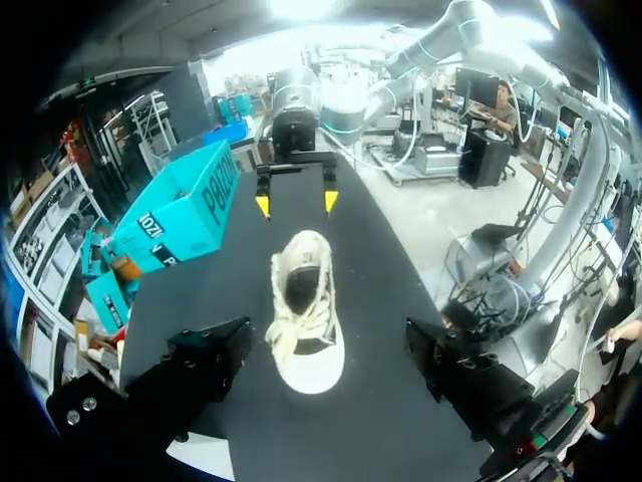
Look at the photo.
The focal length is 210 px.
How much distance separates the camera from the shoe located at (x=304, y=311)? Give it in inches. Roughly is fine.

10 in

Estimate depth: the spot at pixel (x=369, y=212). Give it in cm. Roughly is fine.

48 cm

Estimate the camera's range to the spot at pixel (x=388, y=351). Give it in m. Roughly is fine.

0.27 m

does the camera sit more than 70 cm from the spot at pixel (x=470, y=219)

Yes

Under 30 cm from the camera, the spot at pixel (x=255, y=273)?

No

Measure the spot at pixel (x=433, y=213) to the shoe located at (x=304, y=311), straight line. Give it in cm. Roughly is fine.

160 cm

